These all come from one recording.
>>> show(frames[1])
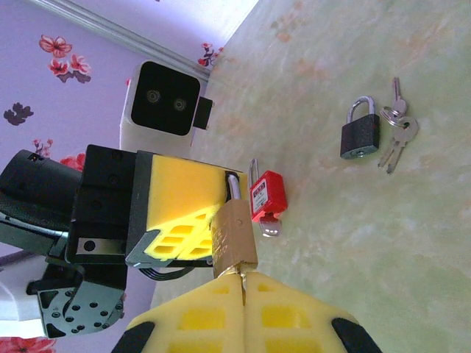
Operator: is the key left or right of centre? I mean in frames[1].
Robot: Right
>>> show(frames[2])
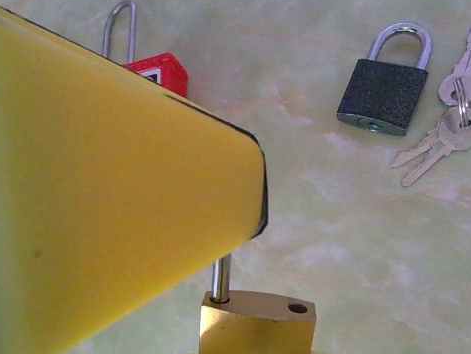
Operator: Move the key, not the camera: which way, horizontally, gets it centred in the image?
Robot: Left
